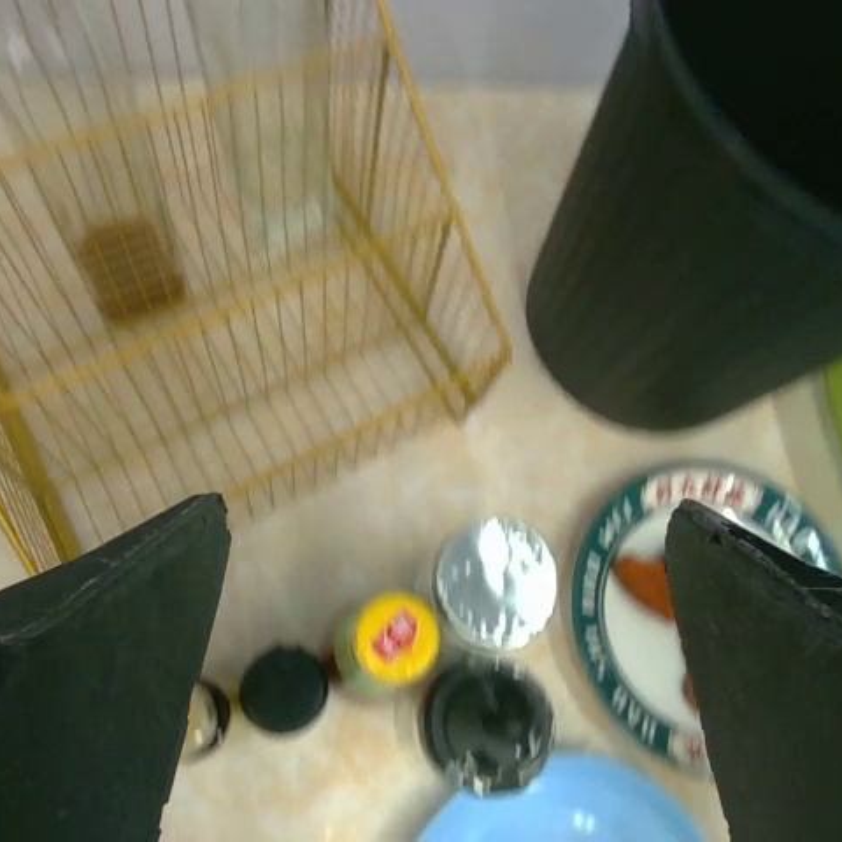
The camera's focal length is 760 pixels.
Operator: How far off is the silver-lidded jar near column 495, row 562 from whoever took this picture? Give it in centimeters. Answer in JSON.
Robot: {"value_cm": 34.0}
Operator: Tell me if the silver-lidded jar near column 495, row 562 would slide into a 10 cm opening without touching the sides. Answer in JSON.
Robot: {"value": true}
